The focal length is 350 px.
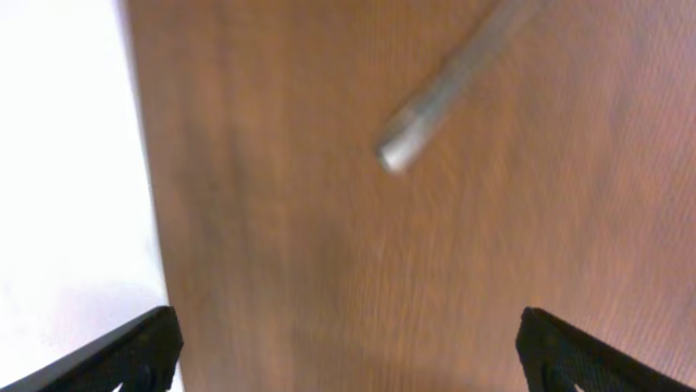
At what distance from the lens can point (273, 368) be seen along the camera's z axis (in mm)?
318

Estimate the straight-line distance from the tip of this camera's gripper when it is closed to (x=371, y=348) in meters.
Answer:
0.19

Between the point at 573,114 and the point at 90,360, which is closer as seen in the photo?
the point at 90,360

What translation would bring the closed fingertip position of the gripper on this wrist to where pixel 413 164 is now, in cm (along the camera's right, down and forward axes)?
(4.2, -5.3, 11.7)

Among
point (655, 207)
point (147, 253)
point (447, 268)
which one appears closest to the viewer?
point (655, 207)

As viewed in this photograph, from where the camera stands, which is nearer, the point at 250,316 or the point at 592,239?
the point at 592,239

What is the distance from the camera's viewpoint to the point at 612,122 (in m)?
0.17

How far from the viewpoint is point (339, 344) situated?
0.909 ft

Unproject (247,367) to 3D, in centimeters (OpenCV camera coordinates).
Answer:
(-9.3, 16.4, 33.4)

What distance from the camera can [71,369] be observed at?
0.06 meters

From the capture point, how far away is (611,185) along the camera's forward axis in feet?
0.57

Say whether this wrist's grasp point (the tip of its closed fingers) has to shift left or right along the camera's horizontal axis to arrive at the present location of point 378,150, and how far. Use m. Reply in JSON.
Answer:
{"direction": "right", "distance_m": 0.021}

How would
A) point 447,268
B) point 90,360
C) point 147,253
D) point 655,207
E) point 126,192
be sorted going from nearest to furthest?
point 90,360 < point 655,207 < point 447,268 < point 126,192 < point 147,253

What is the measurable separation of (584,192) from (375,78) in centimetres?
12.7

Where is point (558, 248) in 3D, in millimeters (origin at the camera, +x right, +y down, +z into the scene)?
(117, 30, 192)

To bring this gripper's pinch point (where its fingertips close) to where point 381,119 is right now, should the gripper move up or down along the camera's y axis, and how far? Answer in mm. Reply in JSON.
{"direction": "up", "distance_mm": 80}

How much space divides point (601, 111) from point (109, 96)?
323mm

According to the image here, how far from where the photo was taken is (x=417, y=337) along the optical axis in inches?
9.67

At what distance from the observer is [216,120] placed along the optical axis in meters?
0.27

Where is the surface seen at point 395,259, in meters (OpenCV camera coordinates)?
(0.034, 0.043, 0.236)

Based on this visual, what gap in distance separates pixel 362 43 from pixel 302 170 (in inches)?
3.60

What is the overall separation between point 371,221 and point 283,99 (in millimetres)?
100

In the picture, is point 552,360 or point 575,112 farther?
point 575,112

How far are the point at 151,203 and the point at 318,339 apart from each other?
0.19 meters

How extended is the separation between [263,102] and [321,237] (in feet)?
0.34

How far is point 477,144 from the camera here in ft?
0.64

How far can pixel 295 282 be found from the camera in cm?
27.9
